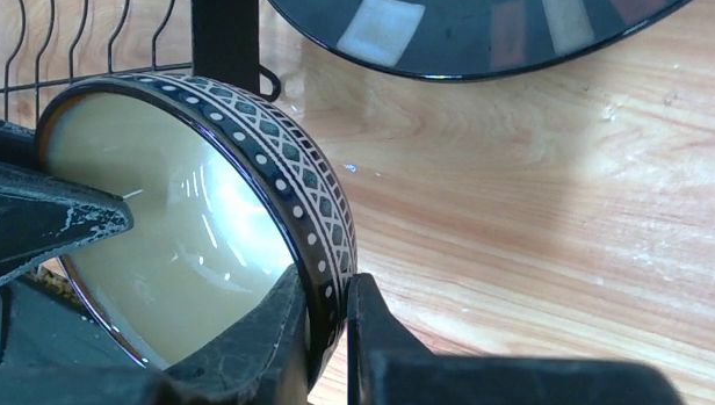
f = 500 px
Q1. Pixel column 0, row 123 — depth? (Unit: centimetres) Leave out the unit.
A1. 15.5

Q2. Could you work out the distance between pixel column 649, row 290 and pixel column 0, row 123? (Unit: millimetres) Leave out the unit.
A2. 247

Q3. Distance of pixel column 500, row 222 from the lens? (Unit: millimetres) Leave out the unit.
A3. 230

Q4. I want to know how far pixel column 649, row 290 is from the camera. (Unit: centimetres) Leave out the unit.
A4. 20.6

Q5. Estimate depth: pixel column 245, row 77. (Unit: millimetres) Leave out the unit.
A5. 242

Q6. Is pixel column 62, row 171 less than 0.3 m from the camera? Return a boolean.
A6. True

